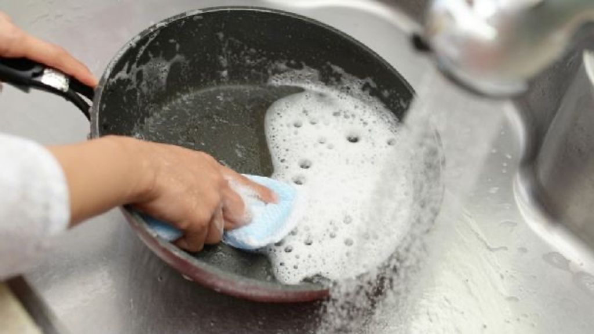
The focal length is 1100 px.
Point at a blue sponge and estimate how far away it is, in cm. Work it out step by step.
Location: (260, 222)
Endpoints: (159, 235), (291, 210)
Size in pixels = √((291 − 159)² + (235 − 210)²) = 134 px
True size ≈ 11.0 cm
Depth = focal length × true size / size in pixels = 1100 × 11.0 / 134 = 90.3 cm
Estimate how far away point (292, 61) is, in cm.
103.6
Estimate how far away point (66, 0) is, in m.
1.108
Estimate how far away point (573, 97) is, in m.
0.983
